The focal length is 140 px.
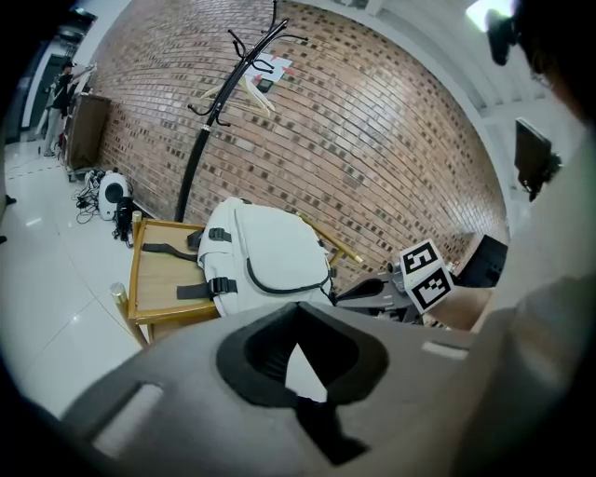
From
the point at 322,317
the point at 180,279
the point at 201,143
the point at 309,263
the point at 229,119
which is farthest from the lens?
the point at 229,119

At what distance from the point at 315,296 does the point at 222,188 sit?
92.4 cm

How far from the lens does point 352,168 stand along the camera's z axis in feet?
2.76

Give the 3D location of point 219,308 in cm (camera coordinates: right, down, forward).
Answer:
(-14.9, 14.1, 23.0)

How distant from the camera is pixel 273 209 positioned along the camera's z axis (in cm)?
46.0

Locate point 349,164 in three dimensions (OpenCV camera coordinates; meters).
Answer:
(0.339, -0.464, 0.833)

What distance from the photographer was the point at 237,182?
34.70 inches

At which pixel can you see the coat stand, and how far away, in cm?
(201, 140), 50.0 cm

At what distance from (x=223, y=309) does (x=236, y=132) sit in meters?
1.01

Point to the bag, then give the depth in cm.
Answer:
(264, 257), 33.3 cm

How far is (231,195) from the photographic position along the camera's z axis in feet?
2.99

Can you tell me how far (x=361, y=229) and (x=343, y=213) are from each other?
0.642ft

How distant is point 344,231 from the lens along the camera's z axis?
3.271 ft

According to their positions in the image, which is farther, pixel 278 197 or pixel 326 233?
pixel 278 197

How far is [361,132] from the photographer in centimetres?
75.3

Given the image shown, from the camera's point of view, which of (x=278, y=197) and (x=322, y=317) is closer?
(x=322, y=317)

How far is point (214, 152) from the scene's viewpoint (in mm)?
805

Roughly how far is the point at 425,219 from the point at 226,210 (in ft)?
4.59

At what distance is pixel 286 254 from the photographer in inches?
15.02
